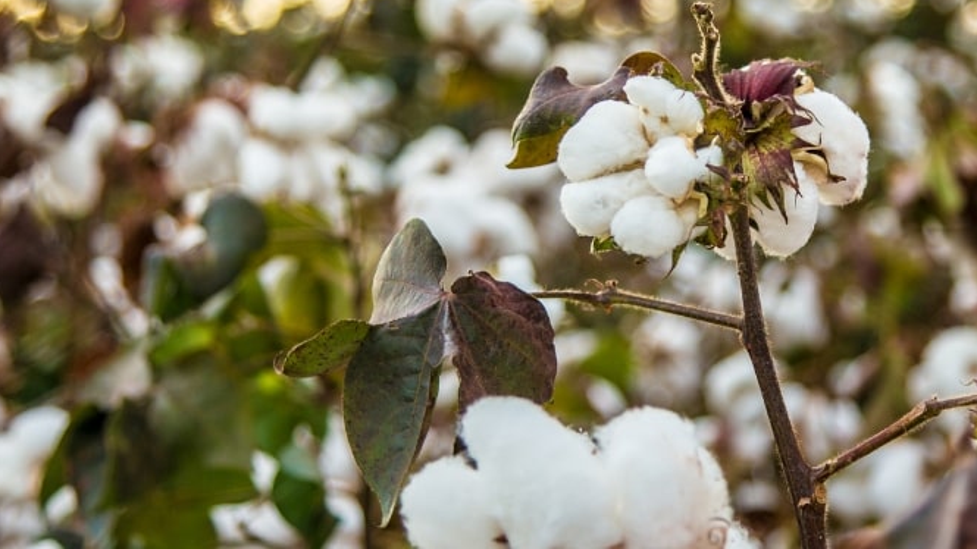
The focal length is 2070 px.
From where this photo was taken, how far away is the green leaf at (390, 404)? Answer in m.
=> 0.666
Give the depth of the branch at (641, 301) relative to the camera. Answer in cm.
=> 65.3
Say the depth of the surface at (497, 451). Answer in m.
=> 0.610
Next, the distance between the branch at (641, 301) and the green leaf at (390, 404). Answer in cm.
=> 8.8
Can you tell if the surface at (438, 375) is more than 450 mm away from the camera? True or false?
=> true
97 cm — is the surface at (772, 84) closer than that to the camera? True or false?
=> true
